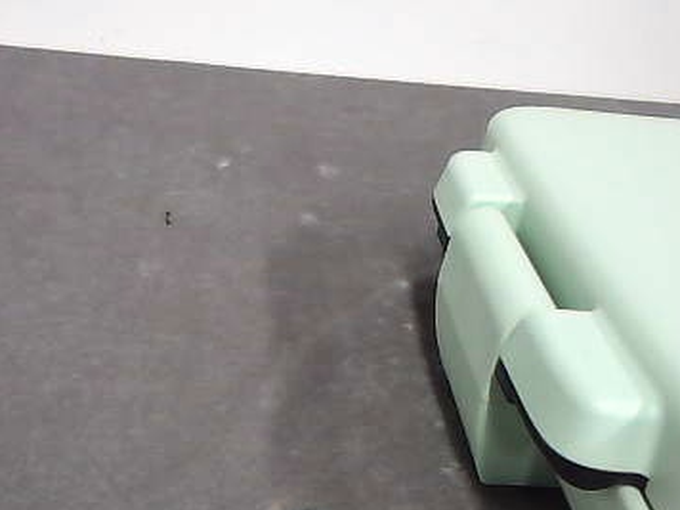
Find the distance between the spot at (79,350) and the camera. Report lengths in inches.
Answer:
13.7 in.
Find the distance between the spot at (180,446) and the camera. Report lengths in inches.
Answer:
12.0 in.
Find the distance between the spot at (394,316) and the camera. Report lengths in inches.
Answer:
15.8 in.
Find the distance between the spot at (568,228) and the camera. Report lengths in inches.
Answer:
11.7 in.
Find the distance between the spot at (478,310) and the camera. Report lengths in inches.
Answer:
11.6 in.
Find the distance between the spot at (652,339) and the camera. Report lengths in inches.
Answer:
9.4 in.
